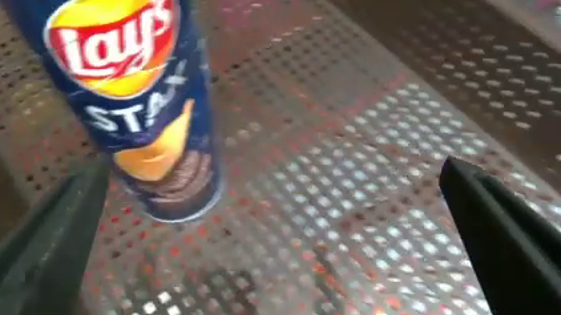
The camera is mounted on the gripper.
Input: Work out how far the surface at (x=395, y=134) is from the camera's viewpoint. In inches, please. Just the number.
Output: 12.3
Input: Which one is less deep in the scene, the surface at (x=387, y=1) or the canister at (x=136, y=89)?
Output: canister at (x=136, y=89)
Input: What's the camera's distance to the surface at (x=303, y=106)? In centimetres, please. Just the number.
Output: 32.3
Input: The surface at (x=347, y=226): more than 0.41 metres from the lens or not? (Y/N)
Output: N
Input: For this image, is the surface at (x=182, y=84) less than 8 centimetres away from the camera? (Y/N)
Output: N
